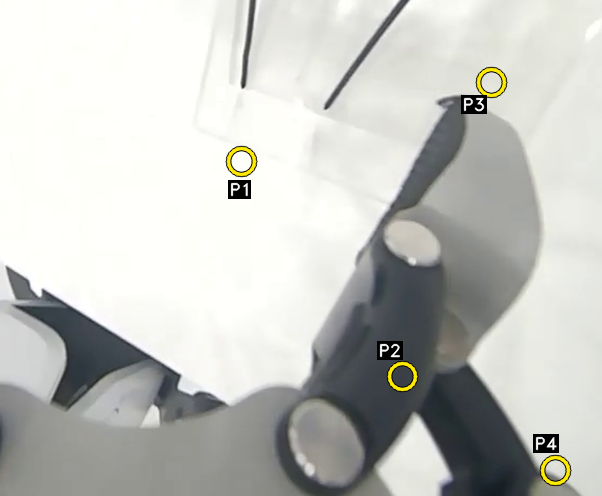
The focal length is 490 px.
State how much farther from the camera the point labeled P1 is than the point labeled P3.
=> approx. 49 millimeters
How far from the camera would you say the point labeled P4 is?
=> approx. 264 millimeters
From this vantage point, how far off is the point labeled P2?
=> approx. 79 millimeters
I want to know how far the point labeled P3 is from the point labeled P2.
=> approx. 126 millimeters
